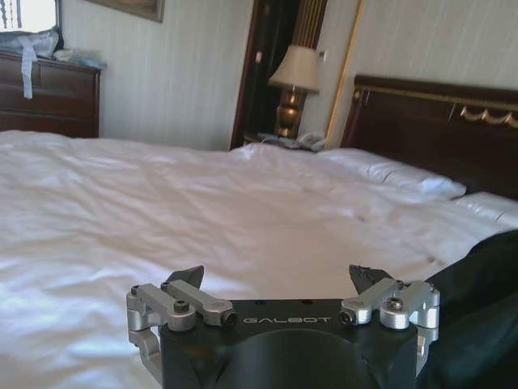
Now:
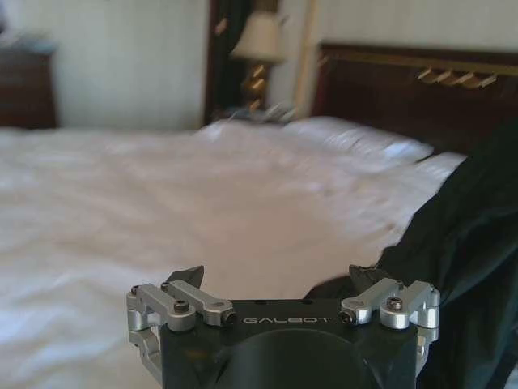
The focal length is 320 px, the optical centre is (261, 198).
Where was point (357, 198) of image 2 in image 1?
[394, 228]
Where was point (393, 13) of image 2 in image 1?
[433, 52]
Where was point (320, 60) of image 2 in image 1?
[354, 93]
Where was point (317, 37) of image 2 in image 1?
[353, 71]
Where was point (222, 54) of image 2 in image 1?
[256, 81]
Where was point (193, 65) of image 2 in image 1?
[229, 90]
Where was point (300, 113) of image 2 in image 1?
[331, 143]
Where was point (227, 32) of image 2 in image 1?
[264, 62]
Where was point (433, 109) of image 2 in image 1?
[471, 147]
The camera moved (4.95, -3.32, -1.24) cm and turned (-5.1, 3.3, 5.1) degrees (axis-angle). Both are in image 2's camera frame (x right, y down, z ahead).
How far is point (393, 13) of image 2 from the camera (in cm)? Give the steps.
In image 1: (433, 52)
Lens distortion: small
Corrected for the turn = (433, 52) rotated by (5.1, -3.3, -5.1) degrees = (402, 6)
Disparity in x = 402 - 393 = 9 px, too small to triangulate
Depth by eye: about 192.4 cm
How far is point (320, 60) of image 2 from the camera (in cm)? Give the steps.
In image 1: (354, 93)
Lens distortion: small
Corrected for the turn = (354, 93) rotated by (5.1, -3.3, -5.1) degrees = (326, 55)
Disparity in x = 326 - 320 = 6 px, too small to triangulate
Depth by eye: about 231.3 cm
